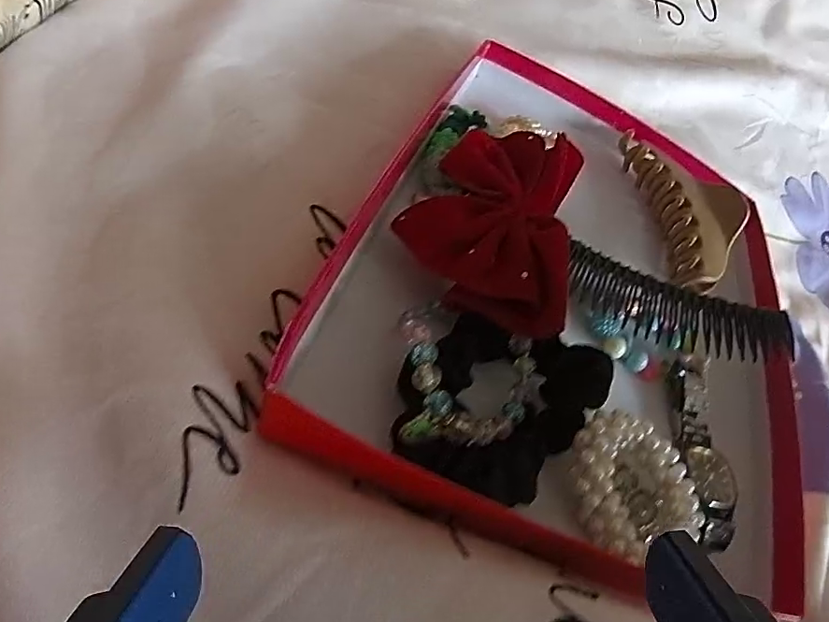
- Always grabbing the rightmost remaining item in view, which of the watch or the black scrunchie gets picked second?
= the black scrunchie
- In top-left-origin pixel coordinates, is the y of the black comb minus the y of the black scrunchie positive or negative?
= negative
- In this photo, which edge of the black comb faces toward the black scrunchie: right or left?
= left
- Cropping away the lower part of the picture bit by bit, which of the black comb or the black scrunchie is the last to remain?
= the black comb
